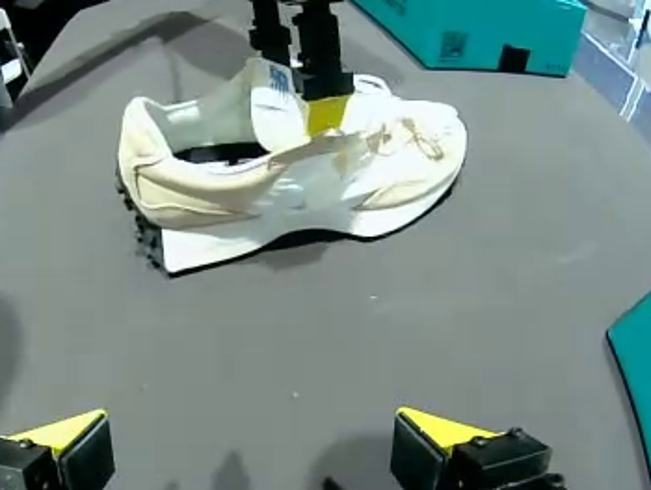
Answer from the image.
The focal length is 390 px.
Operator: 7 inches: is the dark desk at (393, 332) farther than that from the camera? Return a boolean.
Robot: True
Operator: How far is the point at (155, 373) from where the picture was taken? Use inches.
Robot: 9.1
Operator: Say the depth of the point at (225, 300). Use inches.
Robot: 10.6
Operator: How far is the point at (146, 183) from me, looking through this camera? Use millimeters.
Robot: 231
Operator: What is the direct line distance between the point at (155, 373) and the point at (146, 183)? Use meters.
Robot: 0.125
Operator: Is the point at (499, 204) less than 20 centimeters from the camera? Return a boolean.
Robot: False
